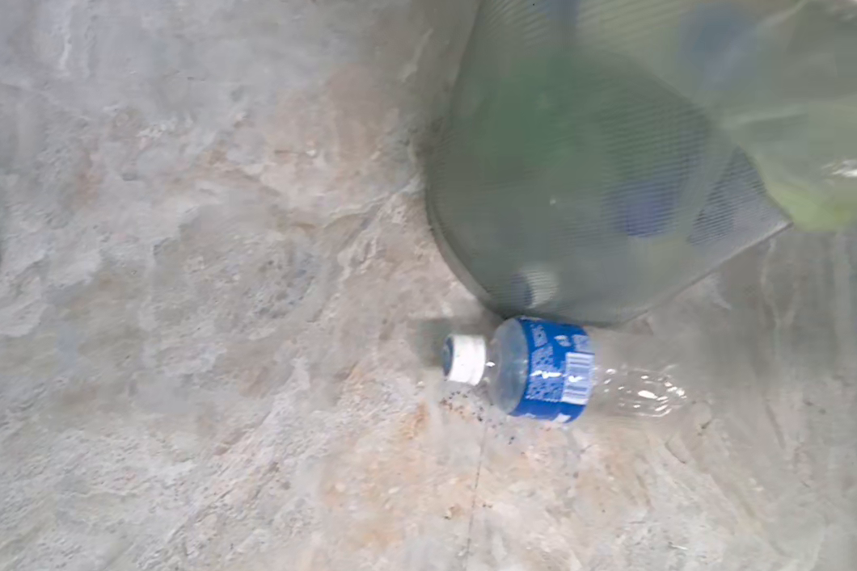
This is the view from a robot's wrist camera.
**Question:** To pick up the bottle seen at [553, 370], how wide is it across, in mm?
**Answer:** About 59mm.

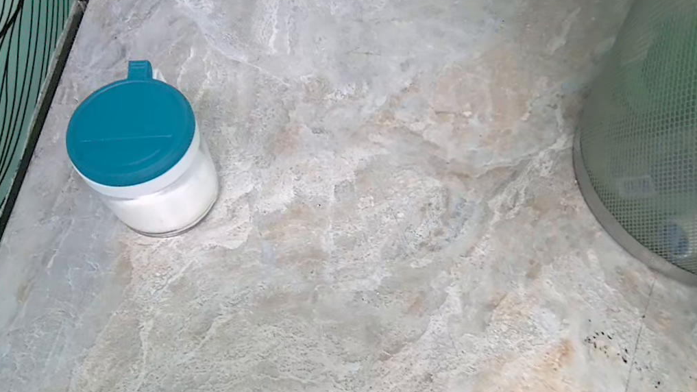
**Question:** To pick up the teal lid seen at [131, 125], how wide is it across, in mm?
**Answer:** About 83mm.

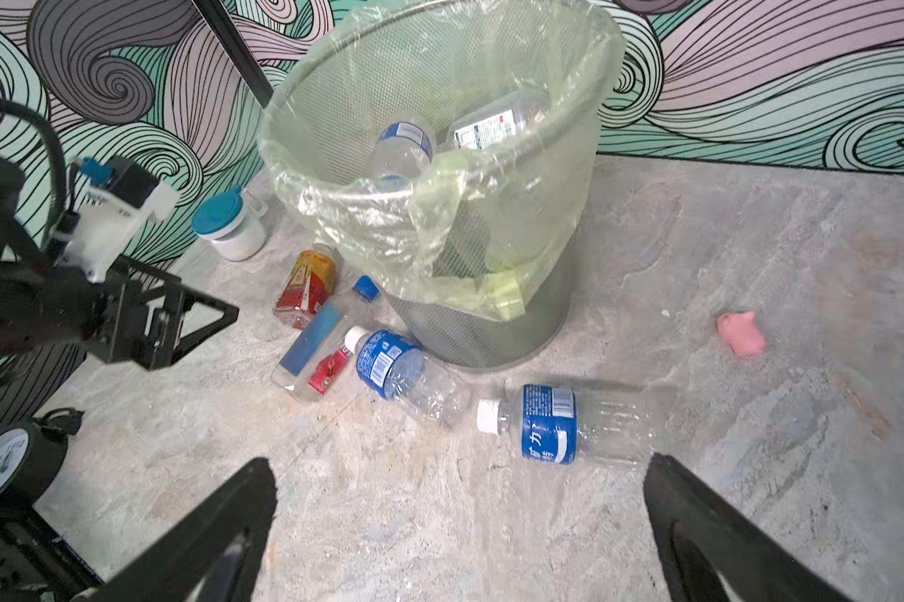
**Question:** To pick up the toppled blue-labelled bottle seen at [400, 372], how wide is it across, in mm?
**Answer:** About 60mm.

